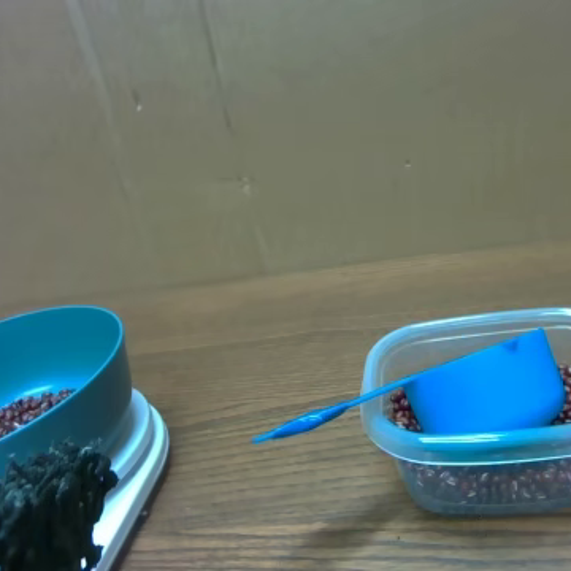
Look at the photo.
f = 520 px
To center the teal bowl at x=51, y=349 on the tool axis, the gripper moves 236 mm left and 139 mm down.
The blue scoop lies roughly 182 mm from the fingertips.
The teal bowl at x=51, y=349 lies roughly 379 mm from the fingertips.
